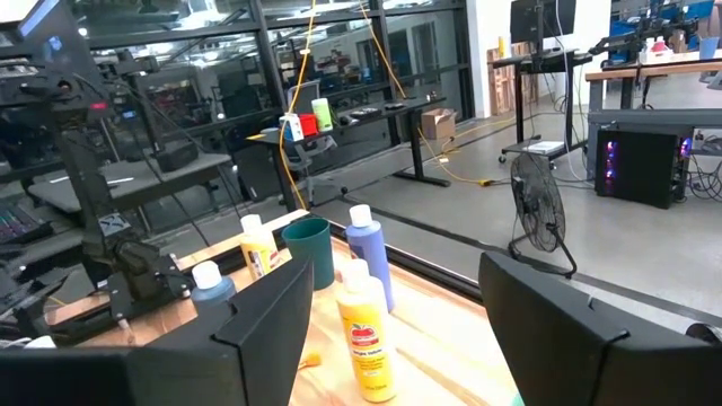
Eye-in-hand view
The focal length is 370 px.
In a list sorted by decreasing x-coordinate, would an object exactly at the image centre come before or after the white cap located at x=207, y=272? Before.
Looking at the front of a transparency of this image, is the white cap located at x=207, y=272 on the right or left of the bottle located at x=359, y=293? Left.
